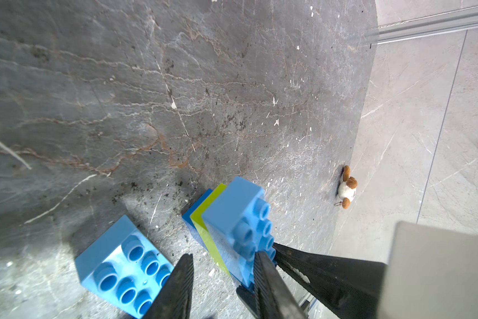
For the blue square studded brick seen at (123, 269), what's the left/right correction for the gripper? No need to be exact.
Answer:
left by 0.05 meters
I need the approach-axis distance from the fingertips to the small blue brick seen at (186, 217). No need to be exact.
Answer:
approximately 0.05 meters
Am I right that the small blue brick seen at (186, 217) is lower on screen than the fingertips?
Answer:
no
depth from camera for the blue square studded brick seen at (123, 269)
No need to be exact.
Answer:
approximately 0.10 meters
